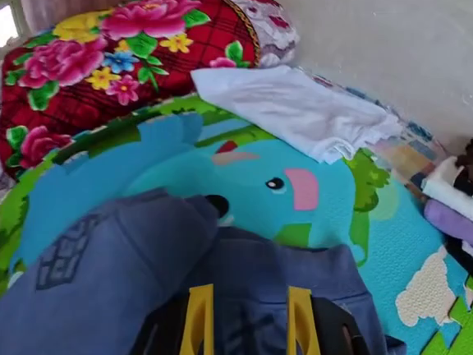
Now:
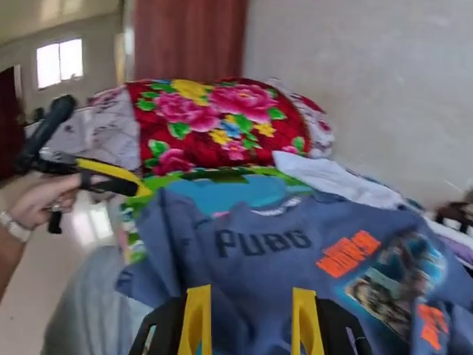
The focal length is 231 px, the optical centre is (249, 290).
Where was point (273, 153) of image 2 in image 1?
[193, 74]
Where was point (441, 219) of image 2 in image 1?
[465, 186]
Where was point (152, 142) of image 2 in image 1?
[10, 132]
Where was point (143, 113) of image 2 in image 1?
[8, 91]
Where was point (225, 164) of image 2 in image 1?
[116, 115]
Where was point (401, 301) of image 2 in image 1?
out of view
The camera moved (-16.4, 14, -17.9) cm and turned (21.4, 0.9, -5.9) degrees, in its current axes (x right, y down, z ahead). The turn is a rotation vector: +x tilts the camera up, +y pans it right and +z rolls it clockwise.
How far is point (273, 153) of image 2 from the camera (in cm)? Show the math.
Same point in image 1: (193, 74)
Lens distortion: too large to triangulate
Depth ≈ 65.7 cm
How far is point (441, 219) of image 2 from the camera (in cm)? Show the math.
Same point in image 1: (465, 186)
Lens distortion: too large to triangulate
Depth ≈ 40.8 cm
